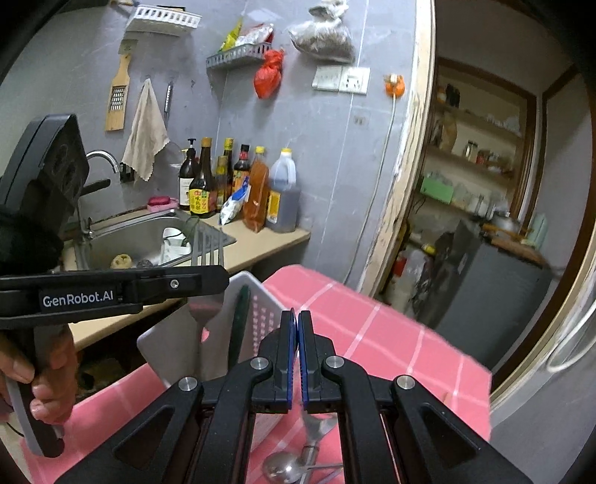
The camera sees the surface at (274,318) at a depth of 0.19 meters.
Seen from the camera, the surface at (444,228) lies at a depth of 1.53 meters.
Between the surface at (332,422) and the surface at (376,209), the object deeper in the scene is the surface at (376,209).
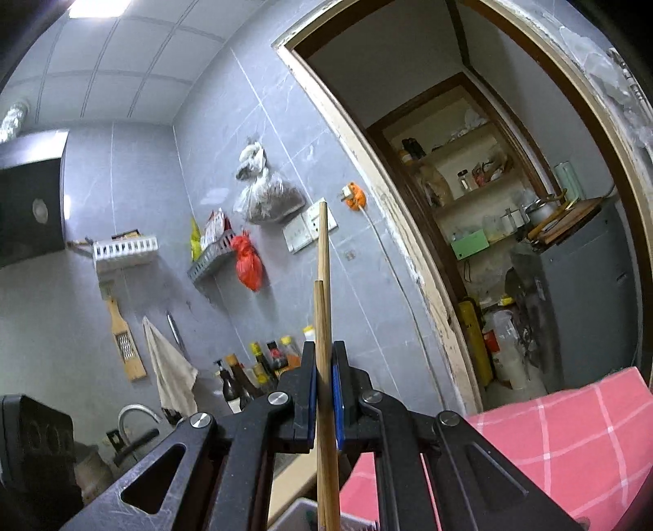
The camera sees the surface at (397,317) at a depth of 0.60 meters.
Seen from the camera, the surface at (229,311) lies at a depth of 0.98 meters.
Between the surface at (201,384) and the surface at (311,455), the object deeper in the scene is the surface at (201,384).
